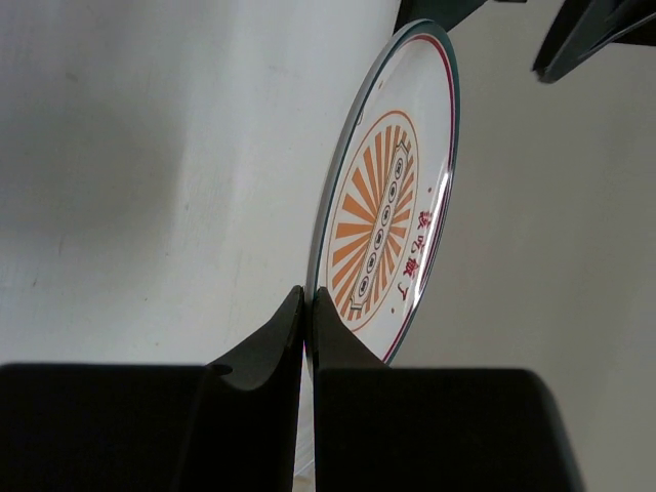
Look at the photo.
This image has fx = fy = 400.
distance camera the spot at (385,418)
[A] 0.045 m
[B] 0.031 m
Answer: B
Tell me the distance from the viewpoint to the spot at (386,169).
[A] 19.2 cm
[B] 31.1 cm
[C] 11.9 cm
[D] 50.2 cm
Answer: A
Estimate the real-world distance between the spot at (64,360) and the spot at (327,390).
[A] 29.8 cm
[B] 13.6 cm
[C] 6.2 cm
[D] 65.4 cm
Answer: A
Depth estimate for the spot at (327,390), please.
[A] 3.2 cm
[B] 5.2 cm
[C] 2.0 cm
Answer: A
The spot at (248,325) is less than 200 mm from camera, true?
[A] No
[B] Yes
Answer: A
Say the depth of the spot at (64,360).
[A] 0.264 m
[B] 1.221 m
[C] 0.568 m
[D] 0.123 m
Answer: A
